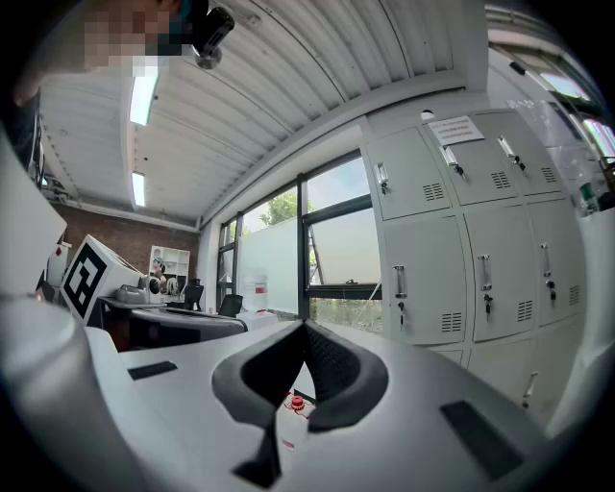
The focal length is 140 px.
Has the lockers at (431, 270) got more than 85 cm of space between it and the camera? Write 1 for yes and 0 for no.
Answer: 0
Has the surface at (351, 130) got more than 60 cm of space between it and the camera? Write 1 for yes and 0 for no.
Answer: 1
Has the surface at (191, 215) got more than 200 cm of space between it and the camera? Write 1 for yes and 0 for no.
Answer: 1
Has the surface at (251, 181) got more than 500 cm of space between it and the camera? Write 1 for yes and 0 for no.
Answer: 0
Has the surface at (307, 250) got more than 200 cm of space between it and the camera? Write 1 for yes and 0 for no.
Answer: 0
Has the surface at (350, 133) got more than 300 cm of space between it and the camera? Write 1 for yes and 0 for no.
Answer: 0
